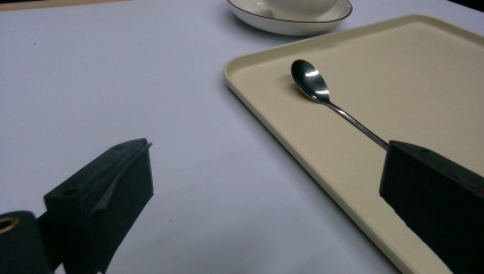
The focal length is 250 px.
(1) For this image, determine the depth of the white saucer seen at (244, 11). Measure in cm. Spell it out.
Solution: Thirty-one centimetres
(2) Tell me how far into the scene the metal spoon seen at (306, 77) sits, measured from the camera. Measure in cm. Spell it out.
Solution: Twenty-four centimetres
